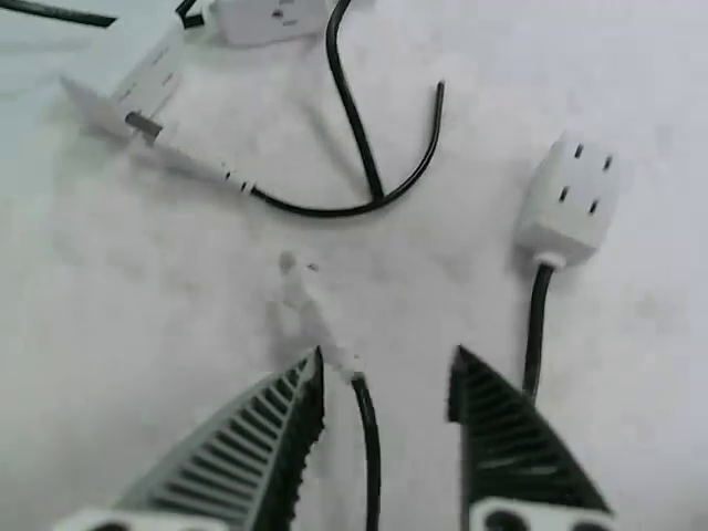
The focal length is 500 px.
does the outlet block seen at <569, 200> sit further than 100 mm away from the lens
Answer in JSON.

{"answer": true}

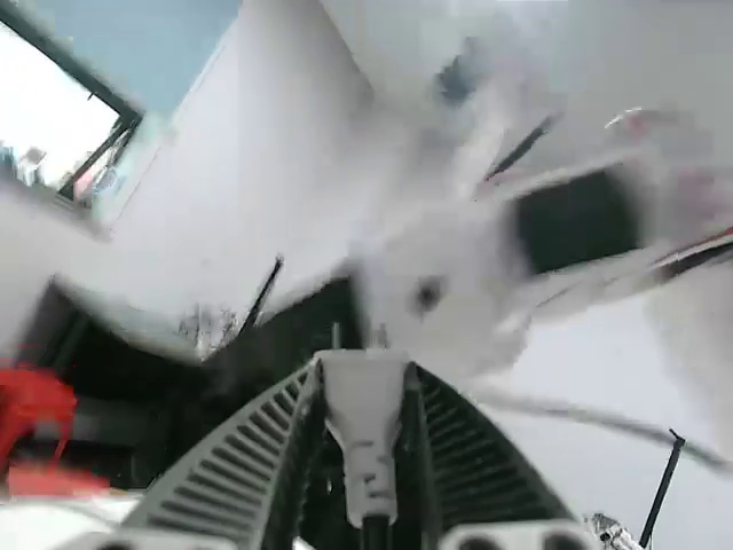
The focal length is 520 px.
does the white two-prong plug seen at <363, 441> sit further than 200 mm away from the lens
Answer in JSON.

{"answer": false}

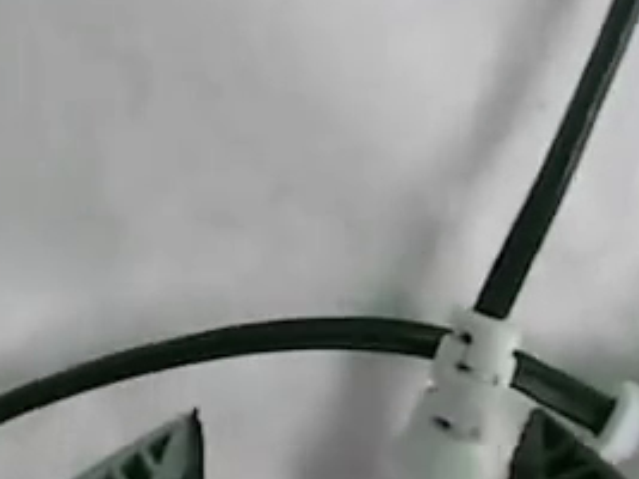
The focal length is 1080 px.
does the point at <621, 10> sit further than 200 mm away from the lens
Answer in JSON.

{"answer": false}

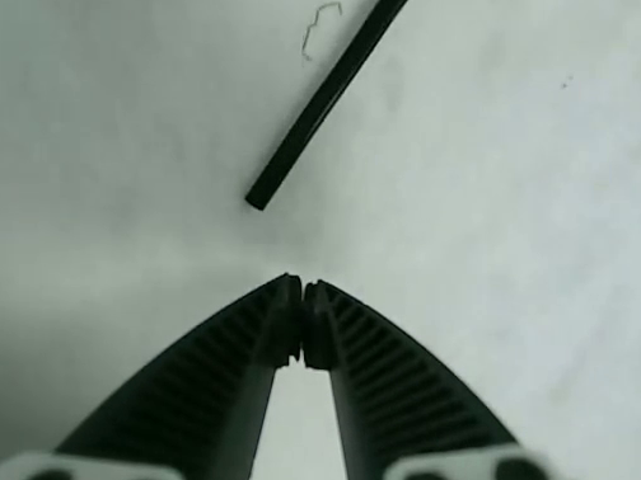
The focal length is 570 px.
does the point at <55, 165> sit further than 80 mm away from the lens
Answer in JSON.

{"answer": true}

